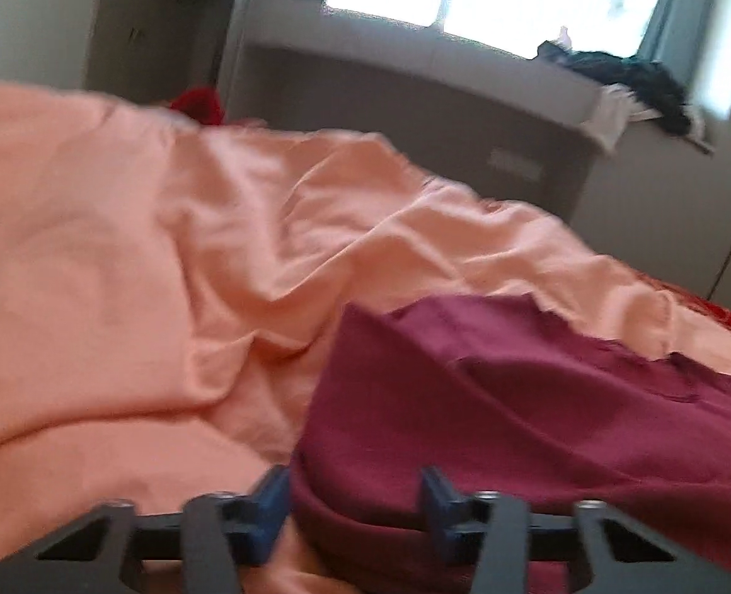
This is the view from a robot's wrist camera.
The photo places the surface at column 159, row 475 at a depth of 0.13 m.
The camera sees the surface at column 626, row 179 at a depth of 1.49 m.
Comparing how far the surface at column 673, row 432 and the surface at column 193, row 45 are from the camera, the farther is the surface at column 193, row 45.
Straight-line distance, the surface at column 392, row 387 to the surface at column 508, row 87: 1.57 m.
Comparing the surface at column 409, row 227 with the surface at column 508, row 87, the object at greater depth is the surface at column 508, row 87.
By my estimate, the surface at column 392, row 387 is 0.19 m from the camera.
